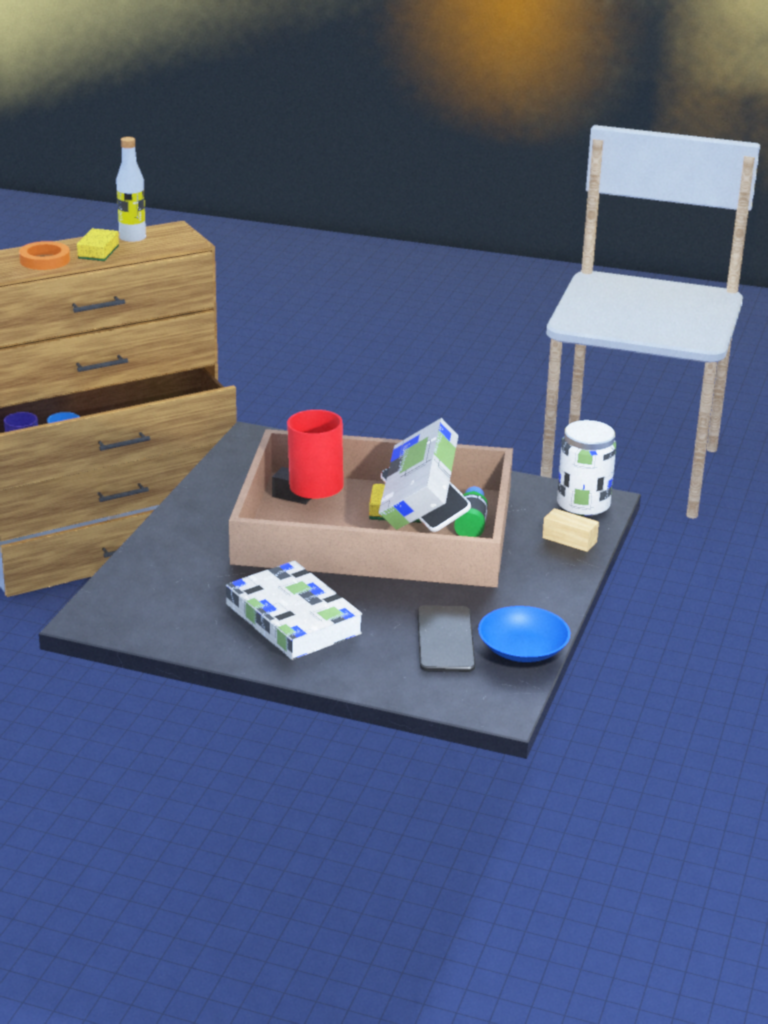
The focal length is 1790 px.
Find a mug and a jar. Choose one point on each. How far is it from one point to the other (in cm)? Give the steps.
Mug: pixel (315, 453), depth ≈ 273.5 cm
Jar: pixel (586, 468), depth ≈ 278.1 cm
Difference across the image ≈ 41.9 cm
Depth difference = 278.1 − 273.5 = 4.6 cm
Straight-line distance = √(difference across the image² + depth difference²) = √(41.9² + 4.6²) = 42.2 cm
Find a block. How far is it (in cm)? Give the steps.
Location: (570, 529)
Edges: (544, 522), (596, 537)
Span in pixels = √((596 − 544)² + (537 − 522)²) = 54 px
Actual span ≈ 8.3 cm
Depth = focal length × actual span ÷ span in pixels = 1790 × 8.3 ÷ 54 = 275.1 cm
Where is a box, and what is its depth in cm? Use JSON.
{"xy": [419, 474], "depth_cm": 266.4}
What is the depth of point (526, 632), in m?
2.528
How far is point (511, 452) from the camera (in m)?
2.849
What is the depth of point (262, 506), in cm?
282.5
